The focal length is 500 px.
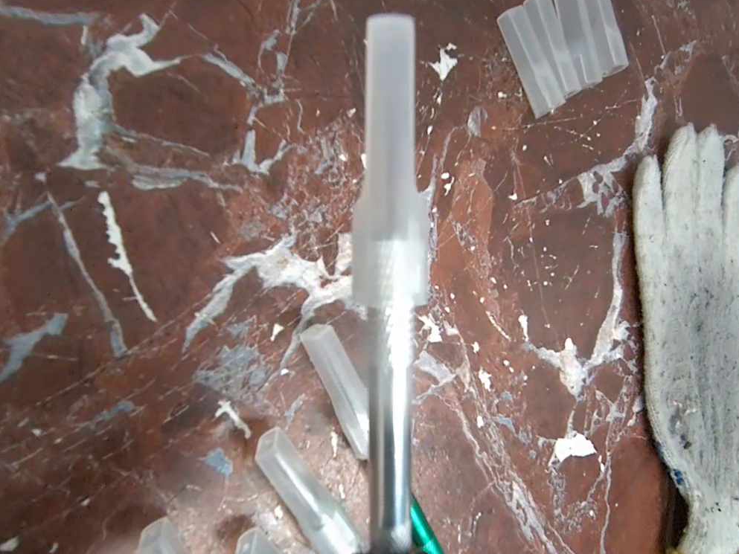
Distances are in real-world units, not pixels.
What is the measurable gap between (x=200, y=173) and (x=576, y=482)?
0.624 feet

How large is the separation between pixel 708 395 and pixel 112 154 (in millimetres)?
294

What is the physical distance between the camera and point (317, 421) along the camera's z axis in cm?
15.3

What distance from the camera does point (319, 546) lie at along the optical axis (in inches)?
5.58

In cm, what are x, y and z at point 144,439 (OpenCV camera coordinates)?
(-5.7, 3.9, 12.8)

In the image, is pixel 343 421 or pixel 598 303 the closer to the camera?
pixel 343 421

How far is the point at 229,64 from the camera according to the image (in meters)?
0.14

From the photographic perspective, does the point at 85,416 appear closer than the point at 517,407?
Yes

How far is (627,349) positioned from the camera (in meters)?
0.24

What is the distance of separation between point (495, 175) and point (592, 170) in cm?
6.3

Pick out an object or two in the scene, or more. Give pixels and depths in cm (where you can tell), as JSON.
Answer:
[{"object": "translucent protective cap", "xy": [389, 106]}, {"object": "carving knife", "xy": [392, 393], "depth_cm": 8.2}]

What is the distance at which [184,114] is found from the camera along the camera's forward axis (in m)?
0.14

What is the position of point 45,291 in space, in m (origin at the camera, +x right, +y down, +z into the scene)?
(-0.075, 0.003, 0.119)

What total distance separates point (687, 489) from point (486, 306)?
14.9 cm

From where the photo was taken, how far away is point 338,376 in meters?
0.15

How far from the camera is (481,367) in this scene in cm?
18.8

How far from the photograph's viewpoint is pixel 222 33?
0.14 metres

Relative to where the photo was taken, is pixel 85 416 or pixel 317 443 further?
pixel 317 443
